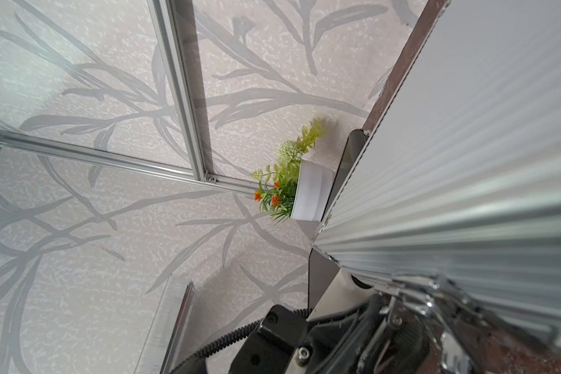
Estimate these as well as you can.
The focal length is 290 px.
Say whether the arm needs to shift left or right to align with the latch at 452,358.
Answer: Hmm, right.
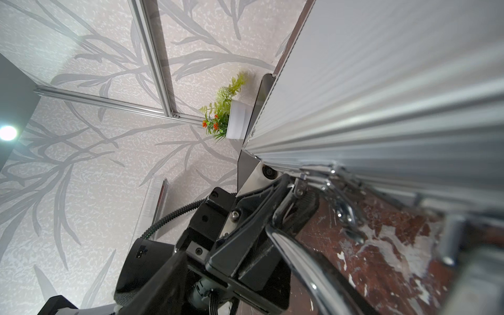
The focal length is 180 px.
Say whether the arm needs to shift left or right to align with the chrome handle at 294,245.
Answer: Hmm, right.
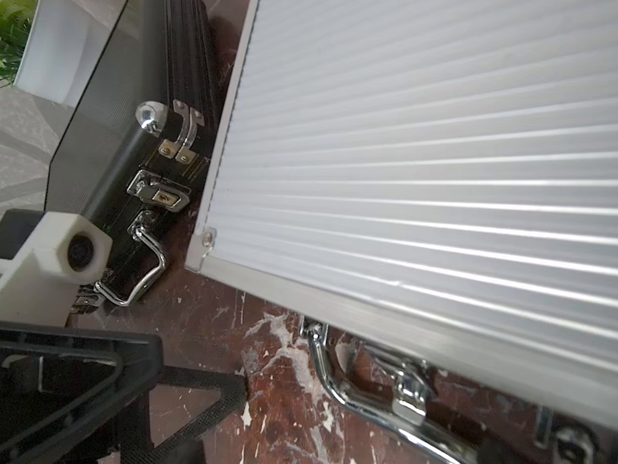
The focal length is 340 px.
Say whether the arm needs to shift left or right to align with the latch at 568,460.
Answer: Hmm, right.
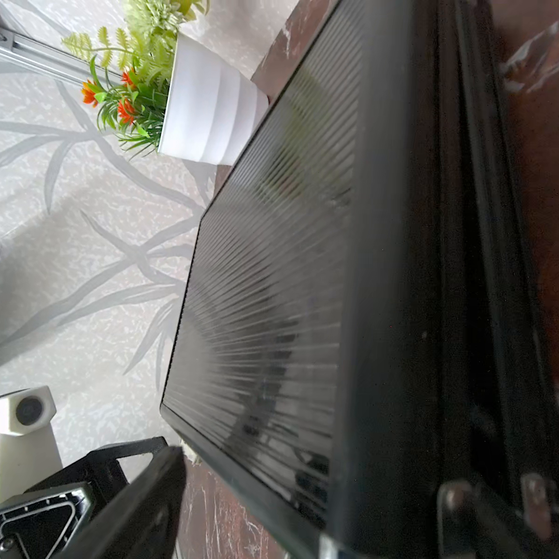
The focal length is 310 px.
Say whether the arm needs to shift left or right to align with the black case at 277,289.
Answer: Hmm, left.
